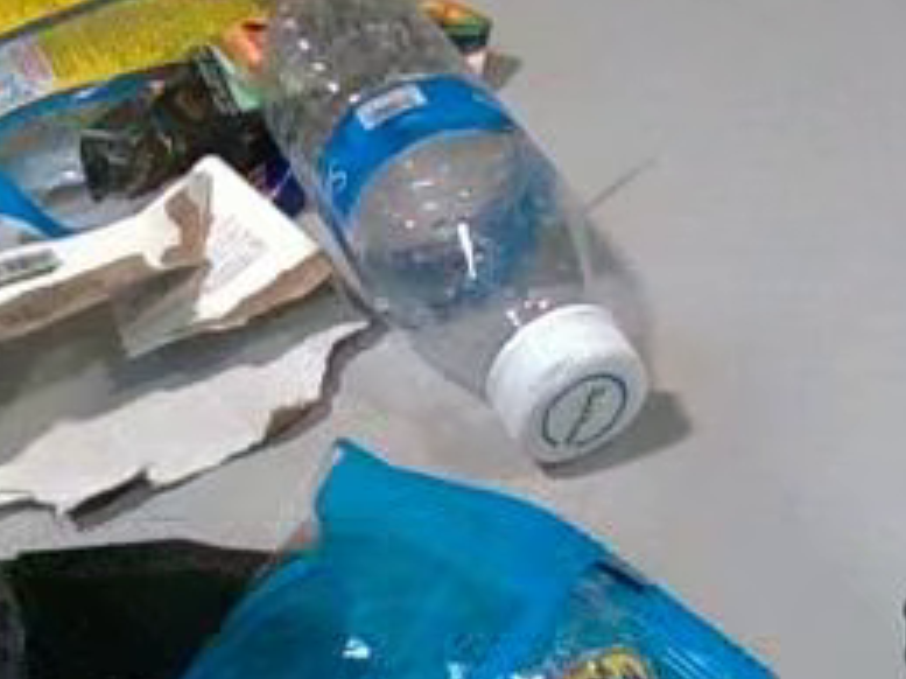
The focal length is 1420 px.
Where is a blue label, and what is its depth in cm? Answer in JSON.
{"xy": [432, 106], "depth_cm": 31.7}
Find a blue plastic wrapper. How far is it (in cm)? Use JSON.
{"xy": [453, 649], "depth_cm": 21.1}
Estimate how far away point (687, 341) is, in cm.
31.1
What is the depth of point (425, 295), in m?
0.305
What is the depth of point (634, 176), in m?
0.372
